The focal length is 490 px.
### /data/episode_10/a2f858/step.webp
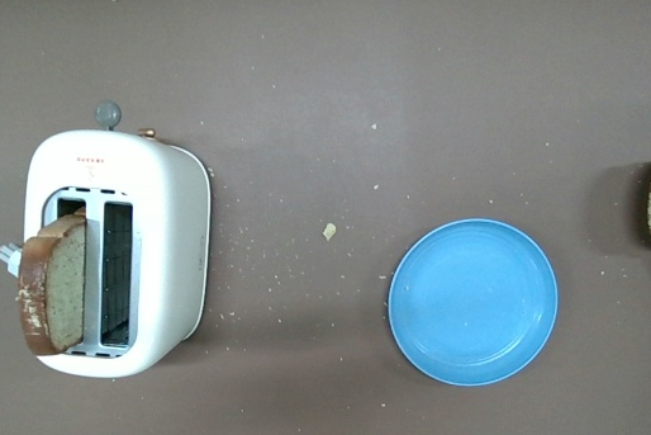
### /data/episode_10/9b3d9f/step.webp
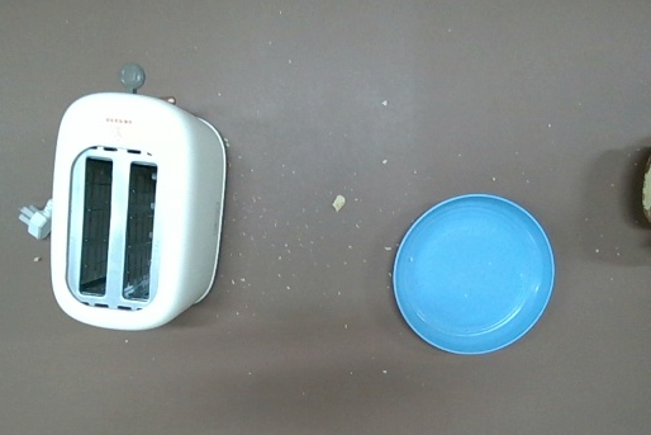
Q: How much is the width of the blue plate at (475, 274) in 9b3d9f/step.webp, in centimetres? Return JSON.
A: {"estimate_cm": 19.9}
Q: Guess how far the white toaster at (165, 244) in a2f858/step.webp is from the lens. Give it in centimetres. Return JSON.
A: {"estimate_cm": 43.1}
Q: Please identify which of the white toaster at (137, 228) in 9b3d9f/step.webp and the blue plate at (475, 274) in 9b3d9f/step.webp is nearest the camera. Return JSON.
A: {"estimate": "white toaster"}
